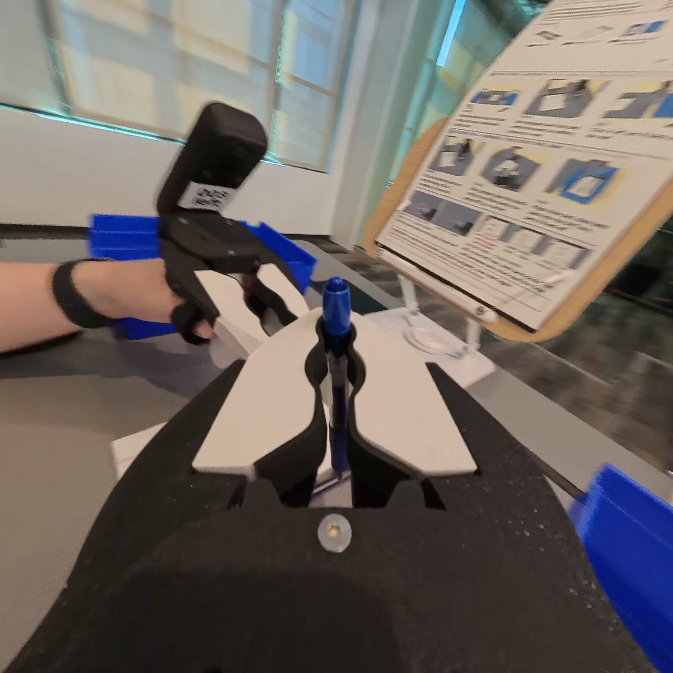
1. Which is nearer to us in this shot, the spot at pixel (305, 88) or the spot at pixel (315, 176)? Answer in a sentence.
The nearer to the camera, of the spot at pixel (305, 88) and the spot at pixel (315, 176), is the spot at pixel (305, 88).
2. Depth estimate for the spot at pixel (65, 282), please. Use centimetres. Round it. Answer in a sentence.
The estimated depth of the spot at pixel (65, 282) from the camera is 25cm.
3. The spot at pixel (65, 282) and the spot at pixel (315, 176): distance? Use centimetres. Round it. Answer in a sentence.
The 3D distance between the spot at pixel (65, 282) and the spot at pixel (315, 176) comes to 346cm.
